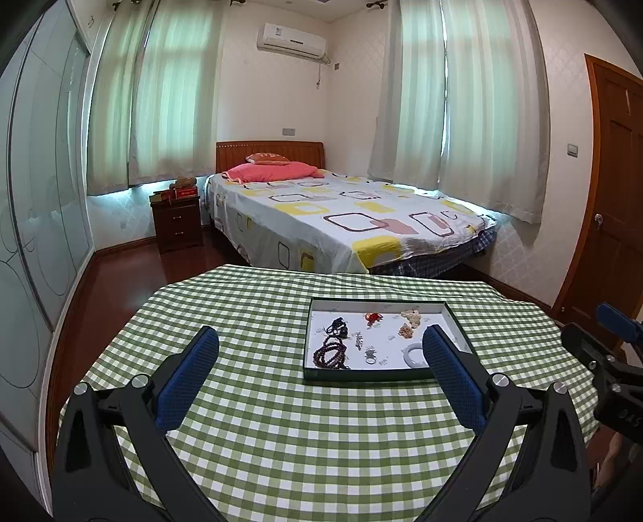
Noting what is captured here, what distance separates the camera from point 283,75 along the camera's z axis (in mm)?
2311

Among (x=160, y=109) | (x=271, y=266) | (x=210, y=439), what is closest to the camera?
(x=210, y=439)

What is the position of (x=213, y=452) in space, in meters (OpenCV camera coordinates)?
(-0.149, 0.266, 0.237)

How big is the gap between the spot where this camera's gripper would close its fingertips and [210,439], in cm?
30.0

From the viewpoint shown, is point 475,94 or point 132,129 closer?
point 475,94

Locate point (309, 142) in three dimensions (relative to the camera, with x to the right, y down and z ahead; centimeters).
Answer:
(-15.1, -145.7, 284.7)

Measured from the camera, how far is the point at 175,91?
1649mm

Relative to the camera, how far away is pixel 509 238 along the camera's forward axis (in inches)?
57.86

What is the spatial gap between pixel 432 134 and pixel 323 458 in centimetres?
214.0

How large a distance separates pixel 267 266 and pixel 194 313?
0.742 metres

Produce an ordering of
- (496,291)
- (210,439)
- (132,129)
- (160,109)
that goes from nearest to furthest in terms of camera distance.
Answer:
(210,439) < (496,291) < (132,129) < (160,109)

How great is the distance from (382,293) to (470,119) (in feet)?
5.547

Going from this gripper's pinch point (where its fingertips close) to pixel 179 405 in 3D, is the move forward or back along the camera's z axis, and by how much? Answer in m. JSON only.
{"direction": "back", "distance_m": 0.061}

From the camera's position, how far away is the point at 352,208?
1207mm

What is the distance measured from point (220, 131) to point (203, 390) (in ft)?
8.447

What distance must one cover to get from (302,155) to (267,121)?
62.0cm

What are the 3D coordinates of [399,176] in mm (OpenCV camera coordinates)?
(701, -748, 2067)

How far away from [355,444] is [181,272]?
70.94 inches

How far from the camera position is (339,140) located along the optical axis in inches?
108.04

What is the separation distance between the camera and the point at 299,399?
345 millimetres

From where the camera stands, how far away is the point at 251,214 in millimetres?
1326

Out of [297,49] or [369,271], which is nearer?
[369,271]

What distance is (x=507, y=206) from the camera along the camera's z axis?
139.6 centimetres

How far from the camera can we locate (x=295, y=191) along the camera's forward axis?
1.639 m

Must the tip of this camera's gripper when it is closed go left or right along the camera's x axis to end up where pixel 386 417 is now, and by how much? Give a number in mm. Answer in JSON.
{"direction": "right", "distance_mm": 100}

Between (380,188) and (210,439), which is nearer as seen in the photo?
(210,439)

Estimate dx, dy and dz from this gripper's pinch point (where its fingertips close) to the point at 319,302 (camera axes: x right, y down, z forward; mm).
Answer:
(-5, 63, 428)
